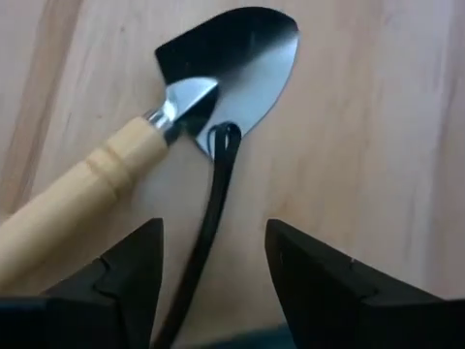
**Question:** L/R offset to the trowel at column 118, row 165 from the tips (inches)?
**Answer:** left 1.3

